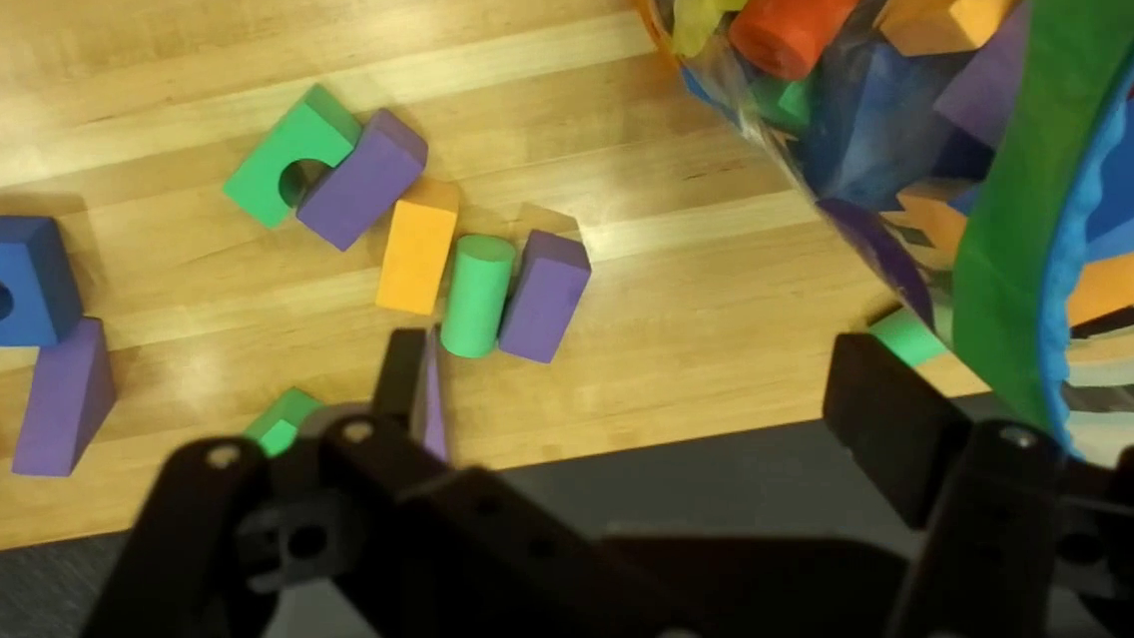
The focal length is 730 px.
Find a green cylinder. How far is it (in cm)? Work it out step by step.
Location: (476, 297)
Endpoints: (466, 357), (488, 234)
Size in pixels = sqrt((488 - 466)**2 + (357 - 234)**2) = 125 px
Physical size ~ 8.1 cm
Depth = focal length * physical size / size in pixels = 730 * 8.1 / 125 = 47.3 cm
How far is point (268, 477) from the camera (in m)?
0.109
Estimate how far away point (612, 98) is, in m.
0.439
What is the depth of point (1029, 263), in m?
0.178
